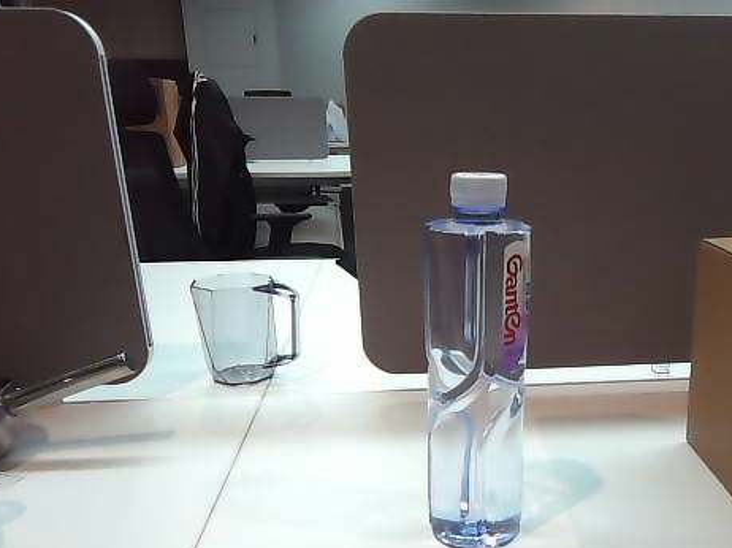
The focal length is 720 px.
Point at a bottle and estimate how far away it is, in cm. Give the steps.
Position in the image: (477, 363)
Opposite edges: (428, 361), (525, 361)
Apparent size = 525 - 428 = 97 px
Real size ≈ 5.9 cm
Depth = focal length · real size / apparent size = 720 · 5.9 / 97 = 43.8 cm
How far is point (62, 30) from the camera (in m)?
0.580
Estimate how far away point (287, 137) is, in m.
3.704
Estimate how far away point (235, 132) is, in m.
2.894
